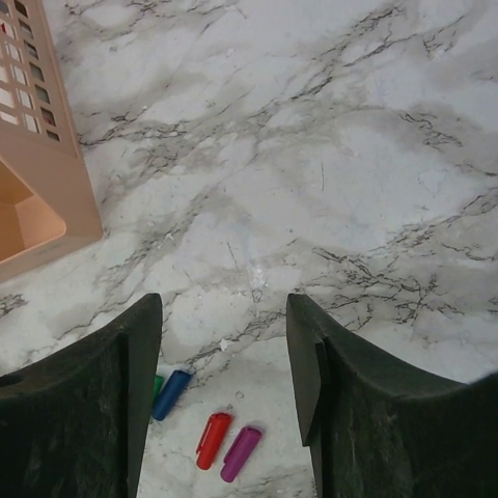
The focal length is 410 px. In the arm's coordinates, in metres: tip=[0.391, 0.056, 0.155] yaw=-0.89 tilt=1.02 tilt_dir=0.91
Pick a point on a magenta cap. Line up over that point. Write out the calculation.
Magenta cap: at (248, 438)
Where the gripper would land: (300, 295)
Offset right in the image ≈ -0.037 m
Offset up in the image ≈ -0.096 m
Image right, in the arm's axes = (cos(yaw), sin(yaw)) = (cos(-0.89), sin(-0.89)) = (0.629, -0.777)
Image up, in the arm's axes = (-sin(yaw), cos(yaw)) = (0.777, 0.629)
Move = offset right * image right + offset up * image up = -0.037 * (0.629, -0.777) + (-0.096) * (0.777, 0.629) = (-0.098, -0.032) m
Goal = tip + move = (0.391, 0.056) + (-0.098, -0.032) = (0.293, 0.024) m
Distance to move = sqrt((-0.098)^2 + (-0.032)^2) = 0.103 m
Already lined up (within 0.02 m)? 0.103 >= 0.02, so no
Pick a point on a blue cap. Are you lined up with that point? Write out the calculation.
Blue cap: at (180, 379)
Where the gripper would land: (300, 295)
Offset right in the image ≈ -0.088 m
Offset up in the image ≈ -0.060 m
Image right, in the arm's axes = (cos(yaw), sin(yaw)) = (cos(-0.89), sin(-0.89)) = (0.629, -0.777)
Image up, in the arm's axes = (-sin(yaw), cos(yaw)) = (0.777, 0.629)
Move = offset right * image right + offset up * image up = -0.088 * (0.629, -0.777) + (-0.060) * (0.777, 0.629) = (-0.102, 0.031) m
Goal = tip + move = (0.391, 0.056) + (-0.102, 0.031) = (0.289, 0.087) m
Distance to move = sqrt((-0.102)^2 + 0.031^2) = 0.107 m
Lined up (within 0.02 m)? 0.107 >= 0.02, so no
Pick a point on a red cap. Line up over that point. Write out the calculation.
Red cap: at (218, 422)
Where the gripper would land: (300, 295)
Offset right in the image ≈ -0.058 m
Offset up in the image ≈ -0.088 m
Image right, in the arm's axes = (cos(yaw), sin(yaw)) = (cos(-0.89), sin(-0.89)) = (0.629, -0.777)
Image up, in the arm's axes = (-sin(yaw), cos(yaw)) = (0.777, 0.629)
Move = offset right * image right + offset up * image up = -0.058 * (0.629, -0.777) + (-0.088) * (0.777, 0.629) = (-0.105, -0.010) m
Goal = tip + move = (0.391, 0.056) + (-0.105, -0.010) = (0.286, 0.046) m
Distance to move = sqrt((-0.105)^2 + (-0.010)^2) = 0.105 m
Already lined up (within 0.02 m)? 0.105 >= 0.02, so no
